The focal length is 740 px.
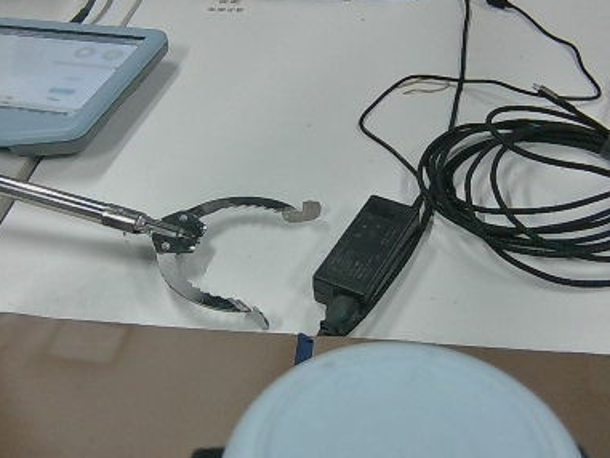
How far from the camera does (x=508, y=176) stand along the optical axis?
671 mm

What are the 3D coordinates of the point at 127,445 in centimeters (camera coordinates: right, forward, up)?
(-9.8, 41.9, -12.0)

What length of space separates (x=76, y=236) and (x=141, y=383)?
0.245 meters

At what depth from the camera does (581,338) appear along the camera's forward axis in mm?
544

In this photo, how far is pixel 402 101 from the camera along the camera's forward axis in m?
0.767

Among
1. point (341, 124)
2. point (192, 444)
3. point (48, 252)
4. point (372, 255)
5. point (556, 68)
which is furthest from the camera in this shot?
point (556, 68)

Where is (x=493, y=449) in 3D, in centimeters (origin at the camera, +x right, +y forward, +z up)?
(3.1, 12.0, -3.6)

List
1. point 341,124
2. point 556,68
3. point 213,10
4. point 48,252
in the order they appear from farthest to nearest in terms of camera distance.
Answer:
point 213,10, point 556,68, point 341,124, point 48,252

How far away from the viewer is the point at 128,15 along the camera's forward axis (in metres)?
0.942

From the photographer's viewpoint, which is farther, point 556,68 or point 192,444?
point 556,68

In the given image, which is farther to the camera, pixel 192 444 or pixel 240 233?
pixel 240 233

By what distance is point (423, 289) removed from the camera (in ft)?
1.919

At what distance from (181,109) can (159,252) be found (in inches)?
8.84

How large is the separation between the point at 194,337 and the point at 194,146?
0.307 meters

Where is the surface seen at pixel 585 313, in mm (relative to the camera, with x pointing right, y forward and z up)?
(214, 560, -64)

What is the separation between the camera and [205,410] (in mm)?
431

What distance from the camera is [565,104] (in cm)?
72.5

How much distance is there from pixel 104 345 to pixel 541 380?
0.266 metres

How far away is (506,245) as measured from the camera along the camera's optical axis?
0.601 m

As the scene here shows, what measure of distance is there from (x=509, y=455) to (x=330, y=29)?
2.671 feet

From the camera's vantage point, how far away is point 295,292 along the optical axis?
0.591 metres

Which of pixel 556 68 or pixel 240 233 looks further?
pixel 556 68
